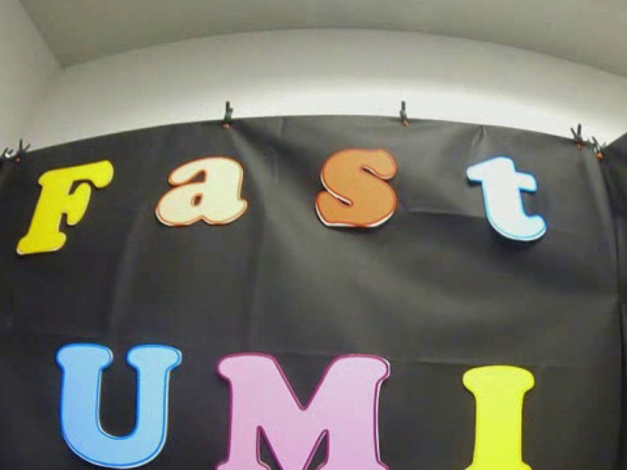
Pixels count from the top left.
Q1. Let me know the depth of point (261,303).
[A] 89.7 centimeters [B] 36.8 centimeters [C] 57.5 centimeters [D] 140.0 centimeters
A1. A

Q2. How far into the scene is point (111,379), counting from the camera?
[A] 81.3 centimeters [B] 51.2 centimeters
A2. A

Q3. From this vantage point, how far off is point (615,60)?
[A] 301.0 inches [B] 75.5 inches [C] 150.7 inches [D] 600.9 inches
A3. B

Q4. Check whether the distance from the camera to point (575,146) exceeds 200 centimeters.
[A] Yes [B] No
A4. B

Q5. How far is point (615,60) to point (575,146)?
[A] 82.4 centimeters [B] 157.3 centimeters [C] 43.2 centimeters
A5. B

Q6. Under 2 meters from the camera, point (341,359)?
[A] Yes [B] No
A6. A

